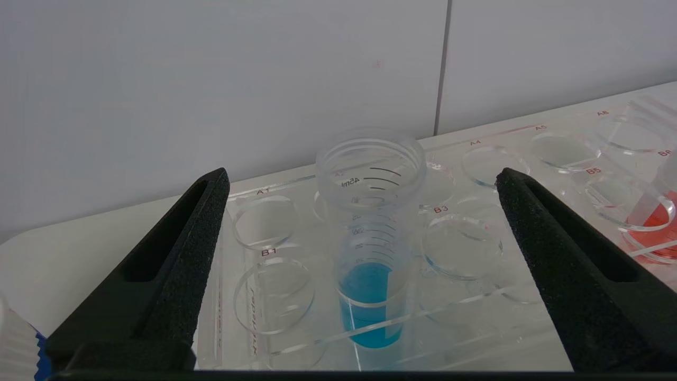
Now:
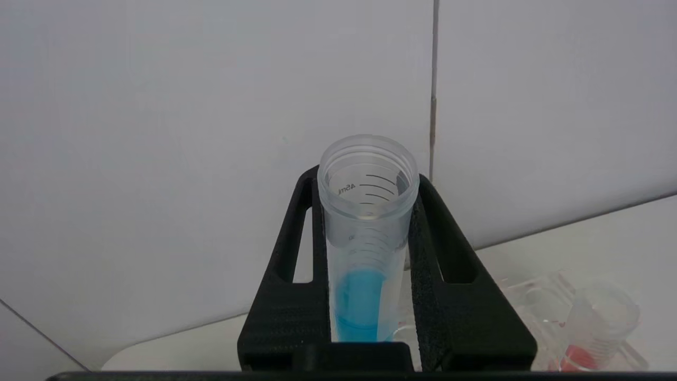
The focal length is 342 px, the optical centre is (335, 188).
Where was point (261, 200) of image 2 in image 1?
out of view
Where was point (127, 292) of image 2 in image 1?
out of view
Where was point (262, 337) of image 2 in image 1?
on the gripper
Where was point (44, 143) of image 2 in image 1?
out of view
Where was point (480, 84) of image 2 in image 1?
out of view
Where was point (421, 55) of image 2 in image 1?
out of view
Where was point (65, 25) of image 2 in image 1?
out of view
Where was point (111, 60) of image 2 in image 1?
out of view
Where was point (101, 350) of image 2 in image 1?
out of view
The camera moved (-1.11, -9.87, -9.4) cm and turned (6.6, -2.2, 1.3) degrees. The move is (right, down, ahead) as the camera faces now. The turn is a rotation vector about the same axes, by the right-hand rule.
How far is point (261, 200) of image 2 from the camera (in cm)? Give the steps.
Same point in image 1: out of view, so can't triangulate
Depth ≈ 29.7 cm
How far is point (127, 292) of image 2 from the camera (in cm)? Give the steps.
Same point in image 1: out of view, so can't triangulate
Depth ≈ 32.5 cm
